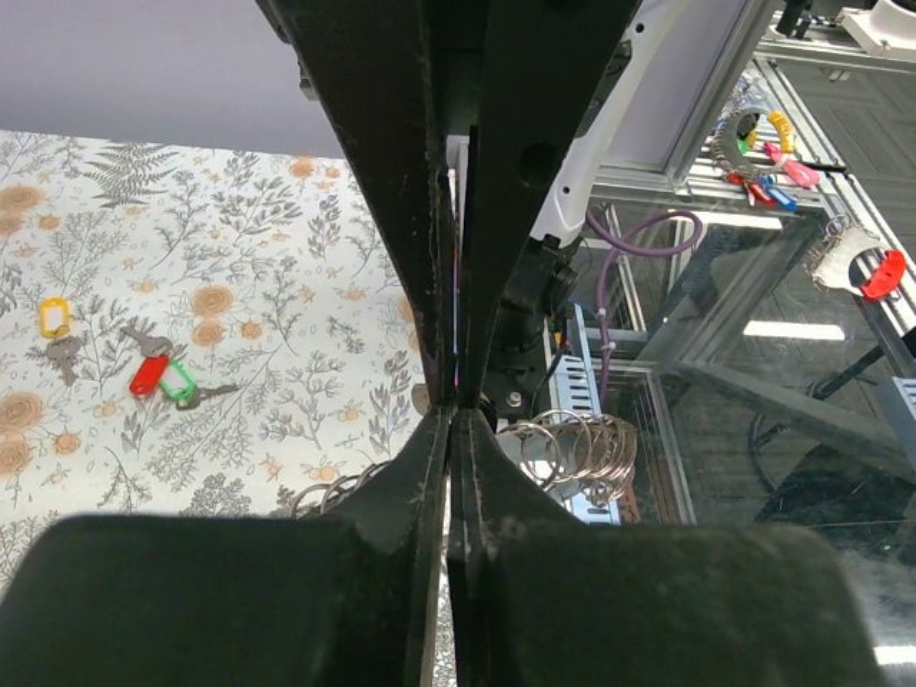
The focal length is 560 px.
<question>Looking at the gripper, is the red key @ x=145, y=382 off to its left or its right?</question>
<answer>Left</answer>
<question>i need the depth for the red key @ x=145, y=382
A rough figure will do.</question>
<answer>477 millimeters</answer>
